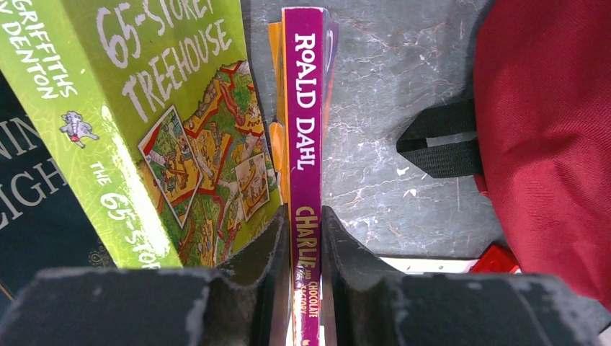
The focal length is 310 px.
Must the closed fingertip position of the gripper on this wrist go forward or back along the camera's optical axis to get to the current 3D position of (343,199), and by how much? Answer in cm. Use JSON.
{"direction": "forward", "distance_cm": 11.9}

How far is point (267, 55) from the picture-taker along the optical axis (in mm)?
213

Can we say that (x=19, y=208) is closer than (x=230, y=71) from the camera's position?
Yes

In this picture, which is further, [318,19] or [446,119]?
[446,119]

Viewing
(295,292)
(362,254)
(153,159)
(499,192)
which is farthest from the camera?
(499,192)

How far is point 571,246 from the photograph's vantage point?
0.236m

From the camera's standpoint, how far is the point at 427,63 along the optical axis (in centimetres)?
23.2

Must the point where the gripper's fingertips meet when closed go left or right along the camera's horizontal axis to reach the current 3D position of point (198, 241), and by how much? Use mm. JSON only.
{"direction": "left", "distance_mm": 46}

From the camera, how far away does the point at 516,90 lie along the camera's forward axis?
0.601 ft

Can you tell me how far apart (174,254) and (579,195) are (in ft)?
0.745

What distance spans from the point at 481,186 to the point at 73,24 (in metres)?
0.239

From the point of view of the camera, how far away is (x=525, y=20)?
17.9cm

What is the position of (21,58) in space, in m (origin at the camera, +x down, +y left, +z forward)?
(-0.031, 0.079, 0.084)

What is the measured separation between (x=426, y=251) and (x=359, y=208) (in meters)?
0.092

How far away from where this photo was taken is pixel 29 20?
80 millimetres

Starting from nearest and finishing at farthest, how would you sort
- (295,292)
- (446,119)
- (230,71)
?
(295,292) < (230,71) < (446,119)

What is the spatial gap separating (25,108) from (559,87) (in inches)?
8.98

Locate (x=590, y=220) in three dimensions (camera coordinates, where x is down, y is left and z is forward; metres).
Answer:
(0.031, -0.185, 0.204)

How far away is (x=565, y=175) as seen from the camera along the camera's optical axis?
182 millimetres

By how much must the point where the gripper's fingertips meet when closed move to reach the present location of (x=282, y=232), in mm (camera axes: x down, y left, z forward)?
(2, 8, -42)

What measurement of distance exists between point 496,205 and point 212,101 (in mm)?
196

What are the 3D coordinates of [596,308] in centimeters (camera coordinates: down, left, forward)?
(17.1, -36.4, 39.4)

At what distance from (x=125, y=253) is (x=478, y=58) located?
0.774 ft

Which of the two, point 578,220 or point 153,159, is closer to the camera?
point 153,159

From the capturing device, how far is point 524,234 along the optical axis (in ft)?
0.715

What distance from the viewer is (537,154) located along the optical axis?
0.183 m

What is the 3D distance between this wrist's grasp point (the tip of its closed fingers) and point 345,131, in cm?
11.2
